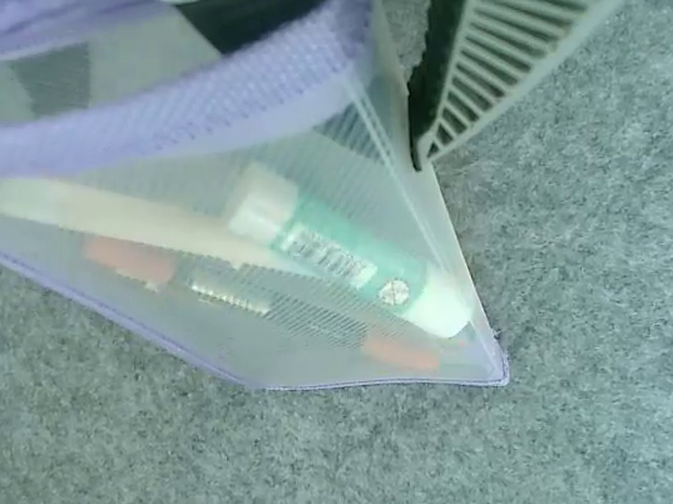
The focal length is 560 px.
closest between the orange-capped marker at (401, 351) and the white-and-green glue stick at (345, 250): the white-and-green glue stick
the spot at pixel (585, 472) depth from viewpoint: 246 millimetres
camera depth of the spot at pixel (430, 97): 112 millimetres
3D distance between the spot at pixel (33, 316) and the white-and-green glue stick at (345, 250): 244 millimetres
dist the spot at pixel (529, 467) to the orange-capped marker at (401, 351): 85 millimetres
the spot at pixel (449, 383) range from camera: 260 millimetres
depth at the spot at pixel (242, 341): 251 millimetres
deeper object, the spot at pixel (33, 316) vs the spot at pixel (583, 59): the spot at pixel (33, 316)
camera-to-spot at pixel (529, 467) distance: 253 millimetres
